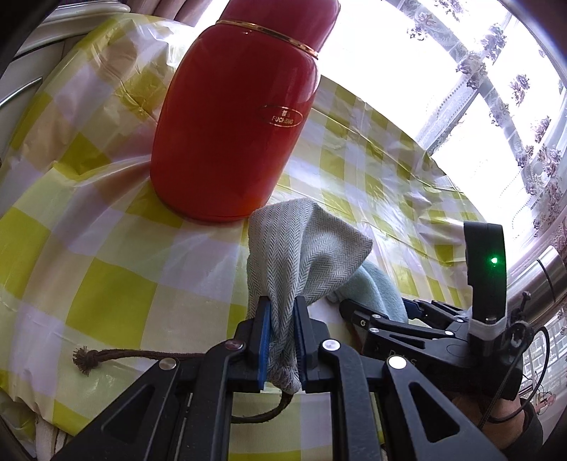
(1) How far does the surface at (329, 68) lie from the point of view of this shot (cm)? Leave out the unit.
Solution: 41.8
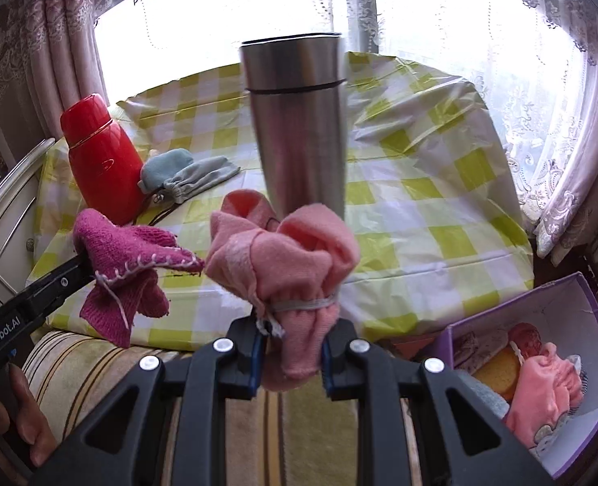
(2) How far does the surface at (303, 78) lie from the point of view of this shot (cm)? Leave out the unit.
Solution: 10.8
